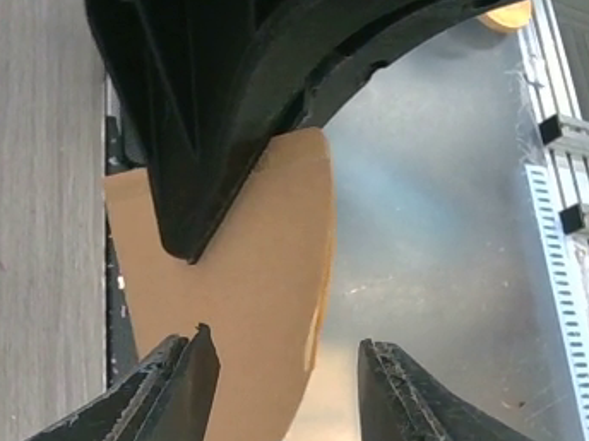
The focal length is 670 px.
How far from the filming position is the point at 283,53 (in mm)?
138

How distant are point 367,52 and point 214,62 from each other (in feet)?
0.120

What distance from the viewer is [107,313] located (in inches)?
18.40

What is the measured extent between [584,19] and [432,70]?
2194 millimetres

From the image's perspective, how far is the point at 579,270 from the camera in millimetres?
736

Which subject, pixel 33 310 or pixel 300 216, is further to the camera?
pixel 33 310

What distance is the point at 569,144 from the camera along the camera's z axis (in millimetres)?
790

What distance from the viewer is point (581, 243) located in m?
0.755

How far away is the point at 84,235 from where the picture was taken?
0.481m

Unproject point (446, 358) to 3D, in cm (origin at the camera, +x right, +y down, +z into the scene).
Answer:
(13.7, 12.4, 59.8)

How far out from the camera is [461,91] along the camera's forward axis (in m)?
0.752

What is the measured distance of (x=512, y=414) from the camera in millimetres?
612

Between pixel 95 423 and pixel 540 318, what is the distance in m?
0.655

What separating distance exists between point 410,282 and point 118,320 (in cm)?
27.0

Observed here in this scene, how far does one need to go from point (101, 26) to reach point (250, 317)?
0.280 ft

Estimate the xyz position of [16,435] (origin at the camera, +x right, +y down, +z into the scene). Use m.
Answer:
(-0.173, 0.134, 0.409)

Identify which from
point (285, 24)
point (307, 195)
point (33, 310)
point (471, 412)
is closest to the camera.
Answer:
point (471, 412)

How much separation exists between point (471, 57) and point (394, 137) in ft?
0.603

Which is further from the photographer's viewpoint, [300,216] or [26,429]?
[26,429]

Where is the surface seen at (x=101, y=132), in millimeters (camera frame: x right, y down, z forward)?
(-147, -67, 520)

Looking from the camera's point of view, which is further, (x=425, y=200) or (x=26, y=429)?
(x=425, y=200)

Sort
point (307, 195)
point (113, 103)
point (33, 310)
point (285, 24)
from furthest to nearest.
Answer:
1. point (113, 103)
2. point (33, 310)
3. point (307, 195)
4. point (285, 24)

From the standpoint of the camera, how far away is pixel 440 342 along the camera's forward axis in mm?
603
